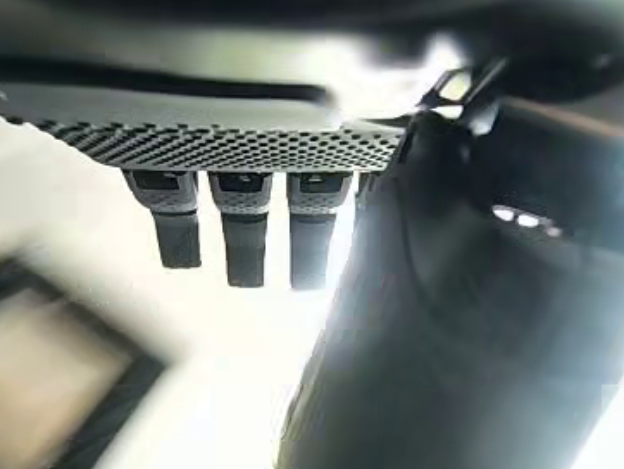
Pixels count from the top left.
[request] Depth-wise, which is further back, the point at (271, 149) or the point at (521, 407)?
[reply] Depth comparison of the point at (271, 149) and the point at (521, 407): the farther is the point at (271, 149).
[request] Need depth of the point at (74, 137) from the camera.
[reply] The point at (74, 137) is at a depth of 9.1 cm.
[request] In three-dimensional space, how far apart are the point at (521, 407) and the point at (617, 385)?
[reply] The segment joining the point at (521, 407) and the point at (617, 385) has a length of 1.3 cm.
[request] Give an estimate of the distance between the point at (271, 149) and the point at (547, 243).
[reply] The direct distance between the point at (271, 149) and the point at (547, 243) works out to 5.1 cm.
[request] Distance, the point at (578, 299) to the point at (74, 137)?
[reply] The actual distance between the point at (578, 299) and the point at (74, 137) is close to 8.3 cm.
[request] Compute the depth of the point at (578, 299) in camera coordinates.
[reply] Along the camera's viewing axis, the point at (578, 299) is 6.9 cm out.
